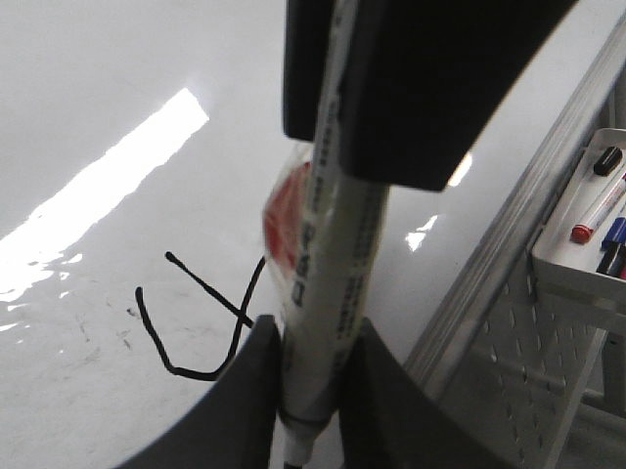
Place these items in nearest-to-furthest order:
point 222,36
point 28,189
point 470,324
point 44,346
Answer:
1. point 44,346
2. point 28,189
3. point 470,324
4. point 222,36

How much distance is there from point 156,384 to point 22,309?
0.186 ft

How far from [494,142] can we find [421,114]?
0.726 feet

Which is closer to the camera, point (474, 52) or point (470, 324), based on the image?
point (474, 52)

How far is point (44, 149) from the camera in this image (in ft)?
0.679

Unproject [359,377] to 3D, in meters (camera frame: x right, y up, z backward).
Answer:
(0.008, -0.030, -0.089)

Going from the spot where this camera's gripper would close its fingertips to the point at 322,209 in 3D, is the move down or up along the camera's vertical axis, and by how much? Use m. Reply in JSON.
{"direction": "up", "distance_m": 0.034}

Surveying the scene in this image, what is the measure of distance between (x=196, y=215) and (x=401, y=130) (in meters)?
0.153

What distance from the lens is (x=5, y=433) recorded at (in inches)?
6.43

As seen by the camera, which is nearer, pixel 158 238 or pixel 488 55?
pixel 488 55

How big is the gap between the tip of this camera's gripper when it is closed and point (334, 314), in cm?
2.8

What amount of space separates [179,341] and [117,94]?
0.389ft

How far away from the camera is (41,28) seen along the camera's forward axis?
0.752 feet

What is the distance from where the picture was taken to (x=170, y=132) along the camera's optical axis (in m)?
0.225

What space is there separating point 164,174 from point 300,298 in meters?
0.143

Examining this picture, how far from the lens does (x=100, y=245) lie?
0.644 ft

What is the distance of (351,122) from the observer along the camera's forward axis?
7.2cm

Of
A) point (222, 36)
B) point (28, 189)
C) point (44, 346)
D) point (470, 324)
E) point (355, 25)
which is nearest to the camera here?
point (355, 25)

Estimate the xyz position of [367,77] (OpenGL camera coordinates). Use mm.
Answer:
(8, 19, -68)

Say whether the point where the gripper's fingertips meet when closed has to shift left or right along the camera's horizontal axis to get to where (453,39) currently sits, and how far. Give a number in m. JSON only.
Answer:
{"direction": "right", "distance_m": 0.020}

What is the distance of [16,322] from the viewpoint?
0.178m

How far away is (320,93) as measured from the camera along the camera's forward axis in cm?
8.7

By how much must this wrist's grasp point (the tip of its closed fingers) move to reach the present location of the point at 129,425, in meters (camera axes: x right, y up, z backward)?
(-0.065, -0.042, -0.057)

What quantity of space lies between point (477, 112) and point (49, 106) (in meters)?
0.201

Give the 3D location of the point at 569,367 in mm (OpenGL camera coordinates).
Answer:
(301, -180, -572)

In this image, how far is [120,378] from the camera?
0.179 meters

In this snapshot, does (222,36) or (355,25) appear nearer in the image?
(355,25)
